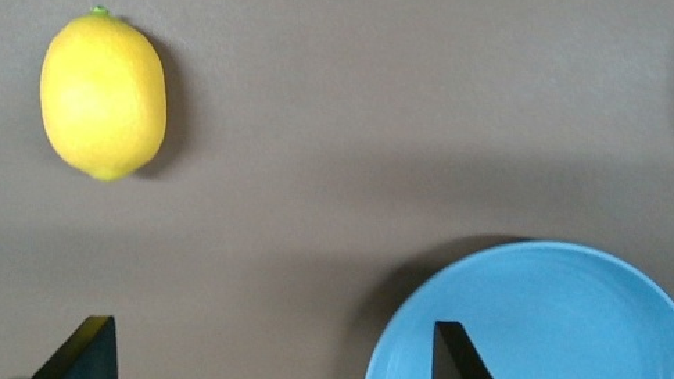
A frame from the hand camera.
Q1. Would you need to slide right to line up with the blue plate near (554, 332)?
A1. yes

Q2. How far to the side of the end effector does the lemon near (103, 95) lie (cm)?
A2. 8.8 centimeters left

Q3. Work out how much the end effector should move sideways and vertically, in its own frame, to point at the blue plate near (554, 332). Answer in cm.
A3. 15.6 centimeters right, 6.3 centimeters down

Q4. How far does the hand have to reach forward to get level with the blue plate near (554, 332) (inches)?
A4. roughly 5.9 inches

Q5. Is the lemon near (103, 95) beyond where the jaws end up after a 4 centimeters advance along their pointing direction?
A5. yes

